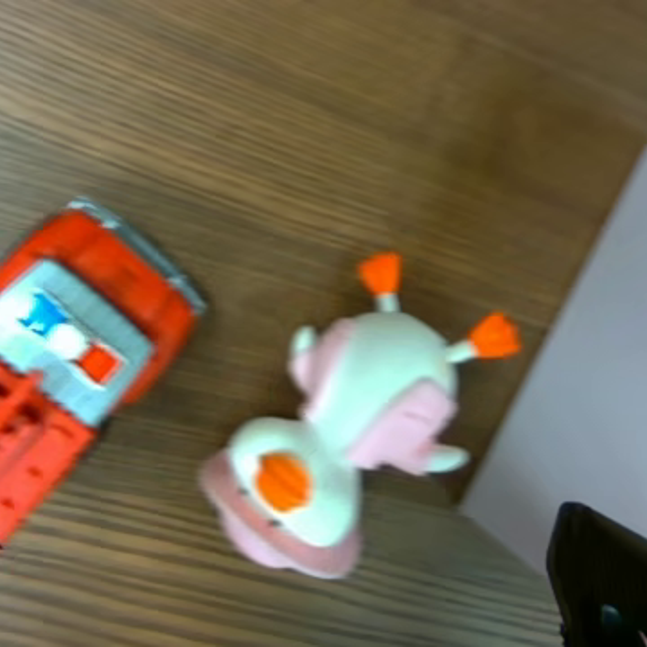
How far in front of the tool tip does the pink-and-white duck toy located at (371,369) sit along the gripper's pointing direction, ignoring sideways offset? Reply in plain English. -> I'd say 102 mm.
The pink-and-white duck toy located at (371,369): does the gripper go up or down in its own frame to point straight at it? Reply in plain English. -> You'd move down.
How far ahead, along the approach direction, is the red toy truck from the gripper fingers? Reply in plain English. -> About 59 mm.
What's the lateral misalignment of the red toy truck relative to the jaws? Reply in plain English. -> About 55 mm to the left, I think.
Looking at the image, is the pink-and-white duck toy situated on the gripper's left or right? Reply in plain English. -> I'd say right.
